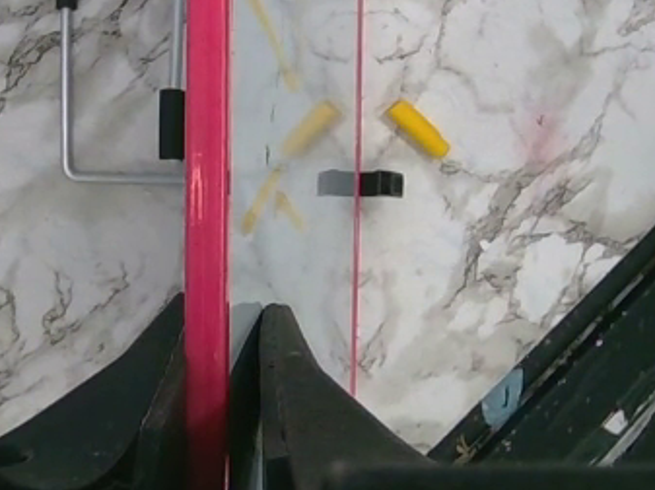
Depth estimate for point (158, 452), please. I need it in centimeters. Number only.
8.6
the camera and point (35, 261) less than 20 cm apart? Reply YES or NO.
NO
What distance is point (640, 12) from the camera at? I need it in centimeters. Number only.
49.2
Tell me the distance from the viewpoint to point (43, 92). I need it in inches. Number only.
13.8
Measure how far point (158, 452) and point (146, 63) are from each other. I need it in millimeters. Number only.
314
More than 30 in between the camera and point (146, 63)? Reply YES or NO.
NO
